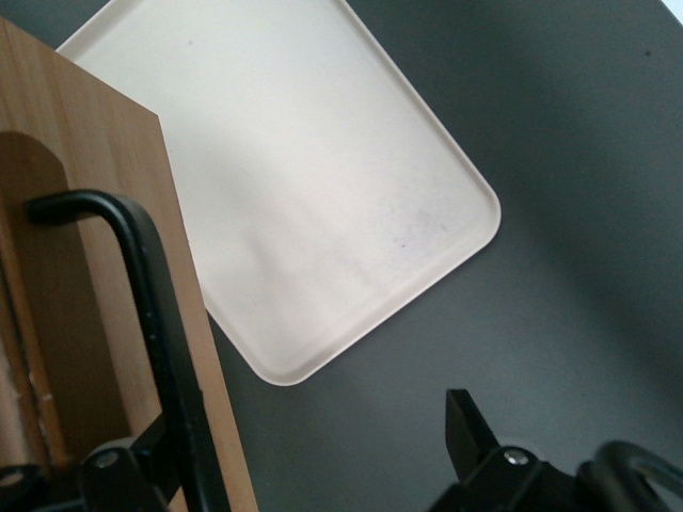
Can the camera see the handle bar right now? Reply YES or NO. YES
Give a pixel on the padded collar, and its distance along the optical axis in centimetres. No padded collar visible
